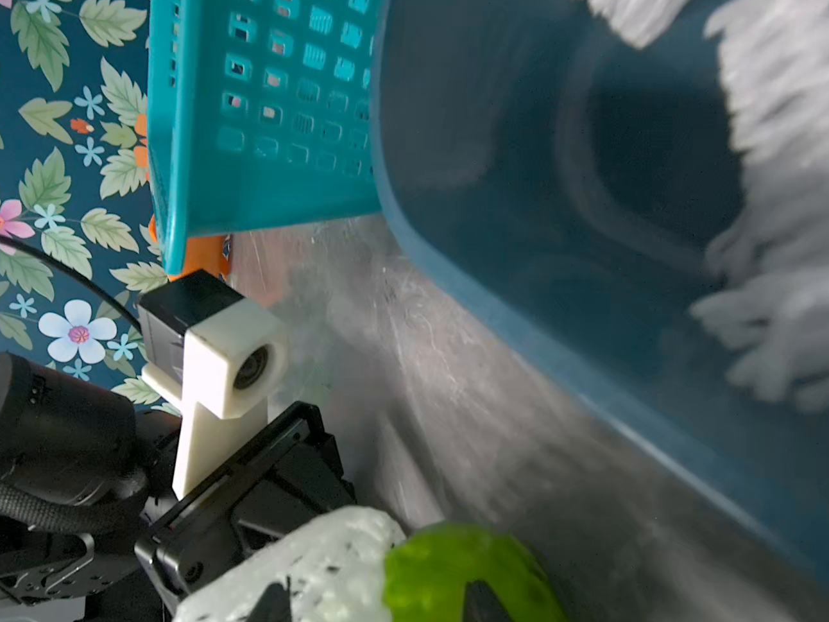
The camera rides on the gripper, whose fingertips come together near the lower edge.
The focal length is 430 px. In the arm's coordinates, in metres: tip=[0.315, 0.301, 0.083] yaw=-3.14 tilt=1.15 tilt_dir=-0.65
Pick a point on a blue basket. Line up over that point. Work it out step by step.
Blue basket: pixel (260, 53)
Spot straight below the gripper: (531, 568)
Error right in the image: about -0.048 m
Error up in the image: about 0.154 m
Image right, in the arm's axes = (cos(yaw), sin(yaw)) = (cos(-3.14), sin(-3.14)) = (-1.000, -0.002)
Image up, in the arm's axes = (-sin(yaw), cos(yaw)) = (0.002, -1.000)
Move = error right * image right + error up * image up = -0.048 * (-1.000, -0.002) + 0.154 * (0.002, -1.000) = (0.048, -0.154) m
Target = tip + move = (0.315, 0.301) + (0.048, -0.154) = (0.363, 0.147) m
Length of the move = sqrt(0.048^2 + (-0.154)^2) = 0.161 m
Lined up to begin with (within 0.02 m)? 0.161 >= 0.02, so no
